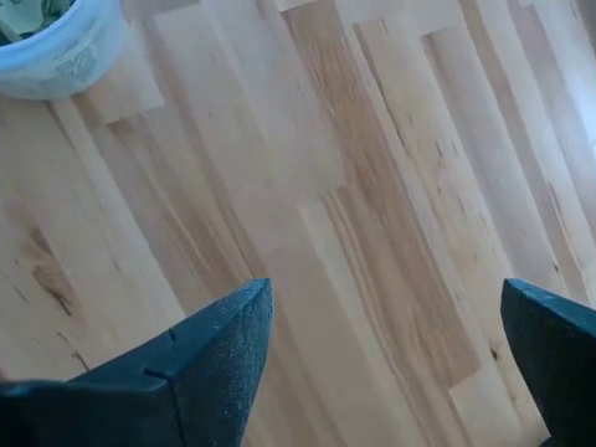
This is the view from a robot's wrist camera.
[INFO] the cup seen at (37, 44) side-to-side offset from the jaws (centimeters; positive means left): 12
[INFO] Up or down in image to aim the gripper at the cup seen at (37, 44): up
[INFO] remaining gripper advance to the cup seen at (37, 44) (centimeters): 6
